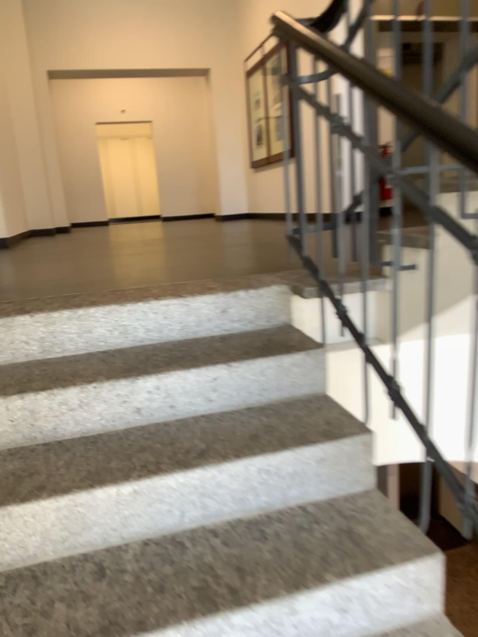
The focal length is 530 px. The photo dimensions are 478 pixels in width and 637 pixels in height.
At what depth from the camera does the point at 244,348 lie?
1.72 m

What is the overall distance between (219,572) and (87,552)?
0.34 m

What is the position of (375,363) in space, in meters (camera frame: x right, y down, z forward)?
(0.38, 0.14, 1.45)

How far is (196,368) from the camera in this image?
1.57m

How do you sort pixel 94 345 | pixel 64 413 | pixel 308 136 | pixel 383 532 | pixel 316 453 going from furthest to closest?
pixel 308 136, pixel 94 345, pixel 64 413, pixel 316 453, pixel 383 532

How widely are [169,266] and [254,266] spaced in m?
0.44

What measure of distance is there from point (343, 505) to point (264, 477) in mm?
230

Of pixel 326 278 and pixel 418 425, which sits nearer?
pixel 418 425

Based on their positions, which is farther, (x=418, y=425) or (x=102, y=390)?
(x=102, y=390)

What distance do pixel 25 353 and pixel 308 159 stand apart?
1.17 m

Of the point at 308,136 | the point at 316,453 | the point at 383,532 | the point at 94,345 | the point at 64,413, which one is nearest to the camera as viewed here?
the point at 383,532

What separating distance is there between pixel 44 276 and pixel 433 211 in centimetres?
189

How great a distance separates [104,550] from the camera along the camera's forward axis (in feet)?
4.18

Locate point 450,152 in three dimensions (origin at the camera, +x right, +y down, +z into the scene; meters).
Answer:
(0.44, -0.33, 1.08)

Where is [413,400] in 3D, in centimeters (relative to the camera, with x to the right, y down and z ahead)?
(60, 31, 180)

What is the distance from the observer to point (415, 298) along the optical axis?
1.80 meters

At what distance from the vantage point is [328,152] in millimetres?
1857

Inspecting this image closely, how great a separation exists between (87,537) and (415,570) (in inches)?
30.0

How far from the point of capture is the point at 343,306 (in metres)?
1.94

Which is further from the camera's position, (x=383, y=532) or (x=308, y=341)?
(x=308, y=341)

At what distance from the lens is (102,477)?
128 cm

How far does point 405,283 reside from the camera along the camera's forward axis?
6.09 feet

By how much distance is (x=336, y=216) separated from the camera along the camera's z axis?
5.84 ft
